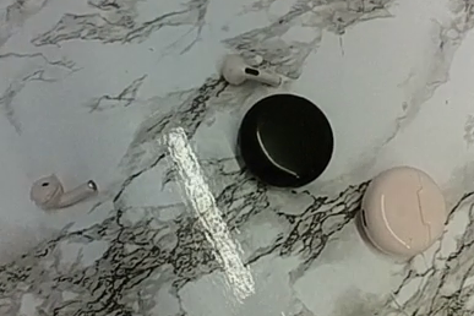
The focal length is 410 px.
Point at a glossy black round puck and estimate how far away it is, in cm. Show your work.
Pixel: (287, 137)
Opposite edges: (239, 140), (332, 140)
Size in pixels = 332 - 239 = 93 px
Real size ≈ 4.8 cm
Distance from the camera = focal length · real size / size in pixels = 410 · 4.8 / 93 = 21.2 cm
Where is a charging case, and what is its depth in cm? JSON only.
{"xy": [403, 205], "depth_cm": 20.7}
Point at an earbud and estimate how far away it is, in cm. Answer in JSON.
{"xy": [49, 196], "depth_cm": 18.0}
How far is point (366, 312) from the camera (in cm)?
20.7
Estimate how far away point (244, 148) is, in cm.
20.4
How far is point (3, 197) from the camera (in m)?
0.181
